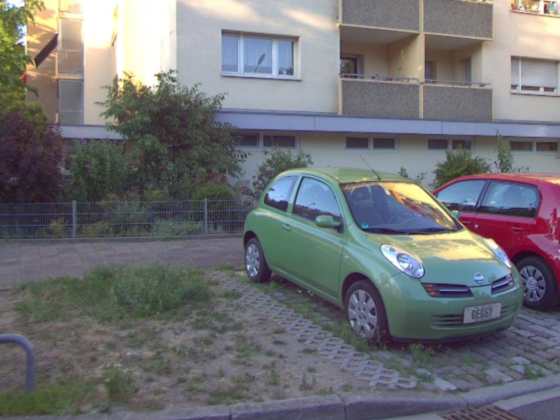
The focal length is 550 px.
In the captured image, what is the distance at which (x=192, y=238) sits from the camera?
10324 millimetres

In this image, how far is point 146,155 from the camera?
13.6 metres

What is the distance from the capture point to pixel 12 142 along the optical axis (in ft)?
33.6

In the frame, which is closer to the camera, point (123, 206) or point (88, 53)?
point (123, 206)

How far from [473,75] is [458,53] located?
39.2 inches

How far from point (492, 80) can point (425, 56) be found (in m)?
2.50

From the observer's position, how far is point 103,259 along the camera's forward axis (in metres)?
8.30

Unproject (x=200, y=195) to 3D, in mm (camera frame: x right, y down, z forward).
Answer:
(-1662, -286, 11420)

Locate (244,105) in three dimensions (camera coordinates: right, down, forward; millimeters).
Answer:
(-1048, -2877, 15487)

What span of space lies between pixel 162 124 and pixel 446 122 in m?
9.11

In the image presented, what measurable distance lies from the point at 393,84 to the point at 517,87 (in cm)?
550

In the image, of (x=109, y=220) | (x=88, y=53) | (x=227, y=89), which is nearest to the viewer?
(x=109, y=220)

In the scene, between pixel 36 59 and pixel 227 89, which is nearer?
pixel 227 89

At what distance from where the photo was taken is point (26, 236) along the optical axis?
1073 centimetres

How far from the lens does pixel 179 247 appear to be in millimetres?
9441

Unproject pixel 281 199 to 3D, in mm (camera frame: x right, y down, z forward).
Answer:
(9, -133, 7103)

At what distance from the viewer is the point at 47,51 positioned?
28.0 m

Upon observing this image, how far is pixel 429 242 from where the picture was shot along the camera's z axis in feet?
17.0

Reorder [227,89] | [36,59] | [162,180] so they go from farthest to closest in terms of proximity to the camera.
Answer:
[36,59], [227,89], [162,180]

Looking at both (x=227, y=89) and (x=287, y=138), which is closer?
(x=227, y=89)

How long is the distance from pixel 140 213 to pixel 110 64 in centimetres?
1554

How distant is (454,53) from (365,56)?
145 inches

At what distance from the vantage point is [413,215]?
5.90 meters
